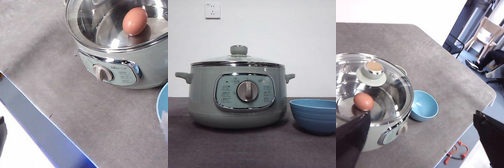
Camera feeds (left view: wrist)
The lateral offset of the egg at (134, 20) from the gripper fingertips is 8.9cm to the right.
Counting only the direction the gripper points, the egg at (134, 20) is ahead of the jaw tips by 31.3cm.
